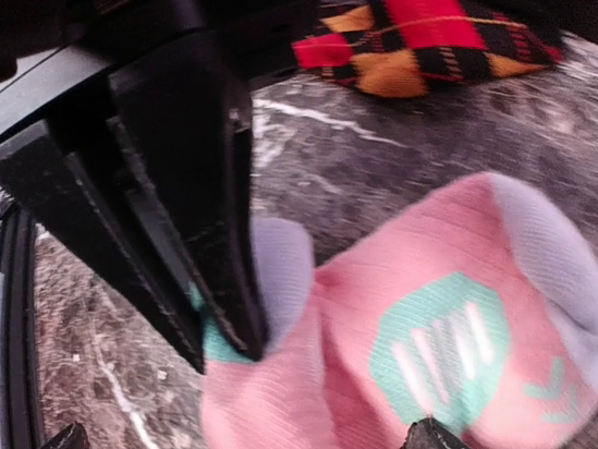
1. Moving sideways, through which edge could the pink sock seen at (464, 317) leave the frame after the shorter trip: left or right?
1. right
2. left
1.
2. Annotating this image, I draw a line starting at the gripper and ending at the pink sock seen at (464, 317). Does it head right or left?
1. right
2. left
1.
